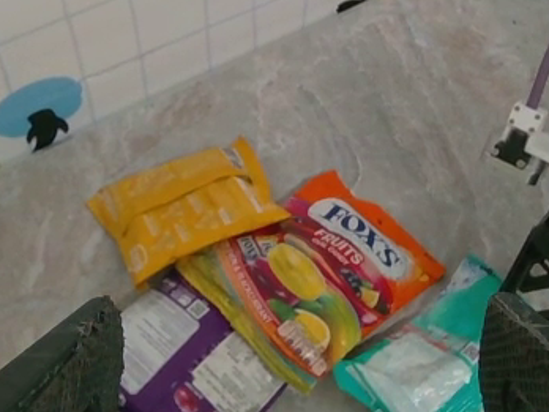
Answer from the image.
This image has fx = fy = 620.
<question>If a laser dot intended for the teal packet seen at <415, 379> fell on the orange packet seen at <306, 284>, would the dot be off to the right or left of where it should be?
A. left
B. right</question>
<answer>A</answer>
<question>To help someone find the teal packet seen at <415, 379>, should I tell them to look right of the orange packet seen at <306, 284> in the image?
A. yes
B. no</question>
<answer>A</answer>
